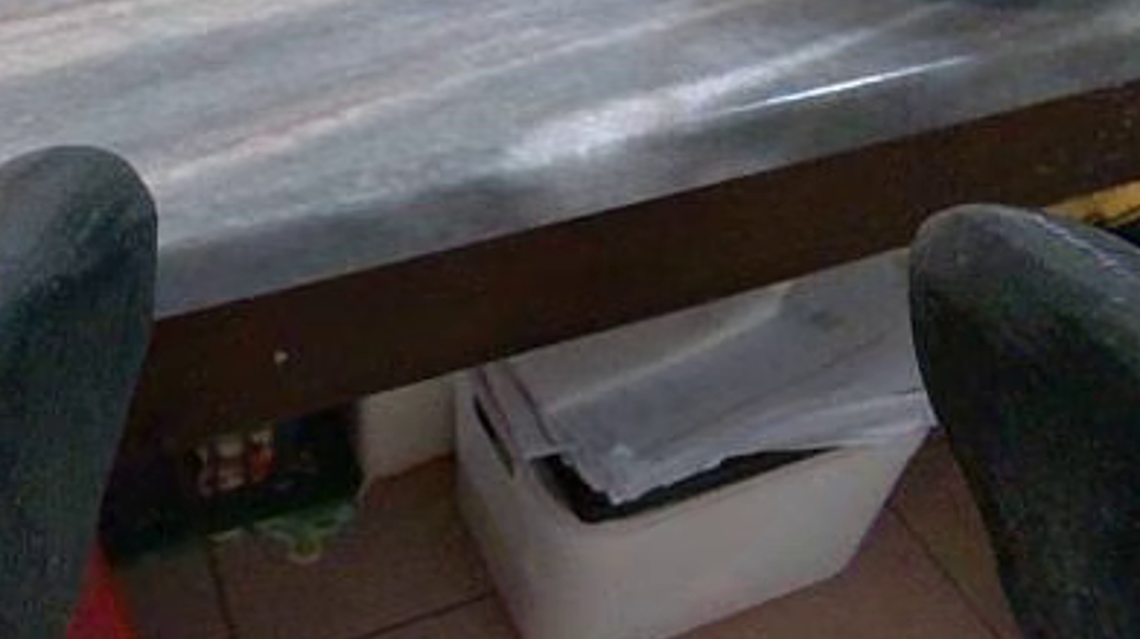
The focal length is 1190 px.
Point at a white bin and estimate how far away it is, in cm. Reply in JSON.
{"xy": [593, 593], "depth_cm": 80.9}
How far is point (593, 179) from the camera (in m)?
0.209
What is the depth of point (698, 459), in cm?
73.8
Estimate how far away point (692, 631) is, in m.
0.918
